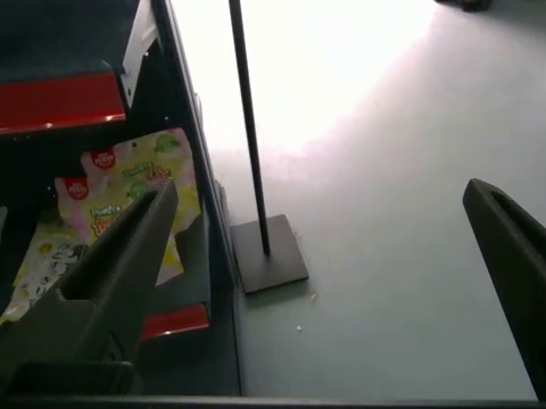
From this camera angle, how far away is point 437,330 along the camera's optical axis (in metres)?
1.208

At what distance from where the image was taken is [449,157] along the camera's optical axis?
5.659 ft

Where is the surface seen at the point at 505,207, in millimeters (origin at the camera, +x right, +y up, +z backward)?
(67, -1, -105)

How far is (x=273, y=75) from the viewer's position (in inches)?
83.39

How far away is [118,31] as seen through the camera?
38.7cm

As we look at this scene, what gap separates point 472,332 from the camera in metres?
1.202

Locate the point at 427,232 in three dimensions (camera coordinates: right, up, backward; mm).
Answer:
(615, -112, -1468)

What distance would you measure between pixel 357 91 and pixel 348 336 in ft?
4.422

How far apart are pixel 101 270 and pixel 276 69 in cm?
222.0

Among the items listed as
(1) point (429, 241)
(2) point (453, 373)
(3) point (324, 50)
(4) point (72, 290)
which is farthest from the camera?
(3) point (324, 50)

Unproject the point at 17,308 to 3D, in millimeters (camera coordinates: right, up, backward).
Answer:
(-412, -169, -623)

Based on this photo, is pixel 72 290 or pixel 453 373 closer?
pixel 72 290

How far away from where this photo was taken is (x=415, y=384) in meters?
1.094

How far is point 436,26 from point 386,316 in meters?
2.155

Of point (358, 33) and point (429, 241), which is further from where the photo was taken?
point (358, 33)

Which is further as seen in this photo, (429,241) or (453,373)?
(429,241)

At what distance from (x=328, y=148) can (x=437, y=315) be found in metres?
0.867

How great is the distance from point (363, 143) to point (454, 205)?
0.498 meters

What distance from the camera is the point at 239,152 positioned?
172.2 centimetres

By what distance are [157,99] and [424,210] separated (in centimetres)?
121.9

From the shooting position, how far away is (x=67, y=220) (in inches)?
23.45

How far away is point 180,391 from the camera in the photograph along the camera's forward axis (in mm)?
908

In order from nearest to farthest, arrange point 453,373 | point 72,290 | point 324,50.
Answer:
point 72,290 < point 453,373 < point 324,50
